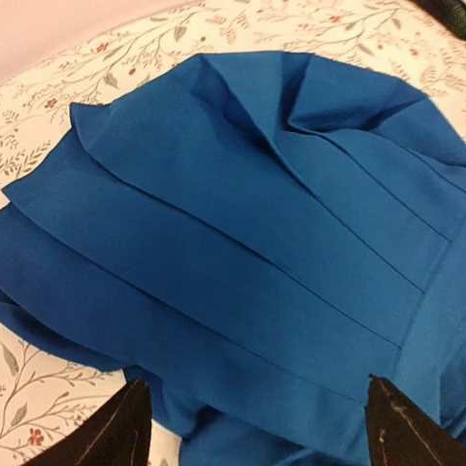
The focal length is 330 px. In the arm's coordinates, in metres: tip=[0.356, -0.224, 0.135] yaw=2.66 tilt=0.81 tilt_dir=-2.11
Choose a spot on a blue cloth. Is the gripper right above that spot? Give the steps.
Blue cloth: at (261, 232)
Where the gripper would land: (249, 374)
Offset right in the image ≈ 0.006 m
Offset up in the image ≈ 0.087 m
Image right, in the arm's axes = (cos(yaw), sin(yaw)) = (cos(2.66), sin(2.66)) = (-0.886, 0.463)
Image up, in the arm's axes = (-sin(yaw), cos(yaw)) = (-0.463, -0.886)
Move = offset right × image right + offset up × image up = 0.006 × (-0.886, 0.463) + 0.087 × (-0.463, -0.886) = (-0.046, -0.074) m
New position = tip + move = (0.356, -0.224) + (-0.046, -0.074) = (0.310, -0.298) m
Distance to move = √((-0.046)² + (-0.074)²) = 0.087 m
Lined up (within 0.02 m)? 0.087 ≥ 0.02, so no
